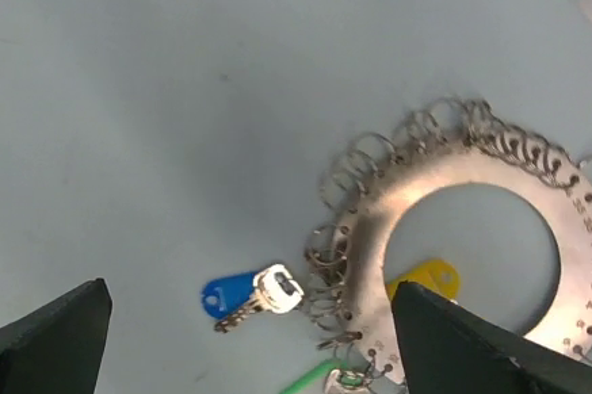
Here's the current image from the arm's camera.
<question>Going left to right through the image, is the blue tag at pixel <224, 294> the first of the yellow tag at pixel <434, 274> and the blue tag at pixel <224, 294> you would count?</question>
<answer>Yes</answer>
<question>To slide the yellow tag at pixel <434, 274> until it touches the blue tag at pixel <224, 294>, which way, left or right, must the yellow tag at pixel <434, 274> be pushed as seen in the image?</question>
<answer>Left</answer>
